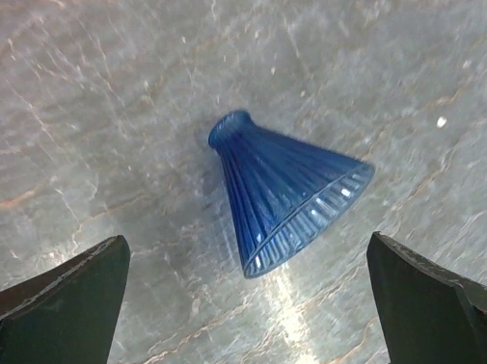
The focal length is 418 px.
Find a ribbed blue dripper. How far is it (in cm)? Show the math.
Location: (284, 192)
Opposite edges: (228, 198), (365, 161)
Span in the image = √((365 - 228)² + (198 - 161)²) = 142 px
Real span ≈ 7.8 cm
Distance = focal length × real span / span in the image = 418 × 7.8 / 142 = 23.0 cm
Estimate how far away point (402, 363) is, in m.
0.116
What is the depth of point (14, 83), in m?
0.246
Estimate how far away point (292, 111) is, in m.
0.288
